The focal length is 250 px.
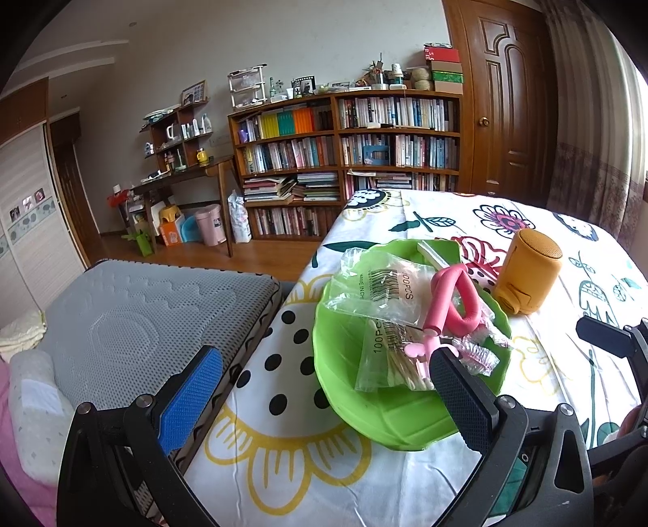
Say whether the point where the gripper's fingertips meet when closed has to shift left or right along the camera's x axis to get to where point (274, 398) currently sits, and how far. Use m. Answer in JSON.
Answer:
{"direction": "left", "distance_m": 0.043}

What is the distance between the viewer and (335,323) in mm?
224

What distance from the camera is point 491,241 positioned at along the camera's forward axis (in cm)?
34.5

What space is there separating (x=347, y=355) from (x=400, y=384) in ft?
0.182

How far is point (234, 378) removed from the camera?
0.599m

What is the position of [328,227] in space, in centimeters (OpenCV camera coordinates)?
(2.8, -36.0, 187.0)

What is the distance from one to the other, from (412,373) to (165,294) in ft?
3.330

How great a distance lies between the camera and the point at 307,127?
1.499m

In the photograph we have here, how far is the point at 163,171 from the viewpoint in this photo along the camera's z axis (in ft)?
6.466

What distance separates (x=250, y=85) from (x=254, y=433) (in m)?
1.956

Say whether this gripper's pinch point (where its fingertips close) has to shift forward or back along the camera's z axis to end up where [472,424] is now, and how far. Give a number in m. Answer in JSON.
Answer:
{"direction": "back", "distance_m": 0.067}

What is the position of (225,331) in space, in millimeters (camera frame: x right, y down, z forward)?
(-296, 170, 687)

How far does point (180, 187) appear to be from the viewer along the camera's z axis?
2250 millimetres

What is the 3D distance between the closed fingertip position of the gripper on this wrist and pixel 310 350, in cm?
10.9

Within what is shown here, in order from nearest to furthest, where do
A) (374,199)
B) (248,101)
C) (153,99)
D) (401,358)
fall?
(401,358), (374,199), (248,101), (153,99)

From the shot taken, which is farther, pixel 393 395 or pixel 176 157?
pixel 176 157

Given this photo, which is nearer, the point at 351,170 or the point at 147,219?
the point at 351,170

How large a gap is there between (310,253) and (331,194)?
45.4 cm

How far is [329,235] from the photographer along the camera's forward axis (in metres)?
0.415

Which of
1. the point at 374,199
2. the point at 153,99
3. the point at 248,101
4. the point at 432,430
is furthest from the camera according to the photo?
the point at 153,99

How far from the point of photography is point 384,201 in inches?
19.97

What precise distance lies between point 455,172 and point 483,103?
1.970 feet

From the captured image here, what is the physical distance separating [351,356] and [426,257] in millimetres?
142

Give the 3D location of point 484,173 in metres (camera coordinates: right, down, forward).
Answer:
(1.157, -0.730, 1.423)

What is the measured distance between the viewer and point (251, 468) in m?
0.142

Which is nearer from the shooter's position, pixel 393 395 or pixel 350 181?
pixel 393 395

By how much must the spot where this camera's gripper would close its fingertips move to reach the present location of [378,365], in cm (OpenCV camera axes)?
(4.2, 3.6, 5.2)
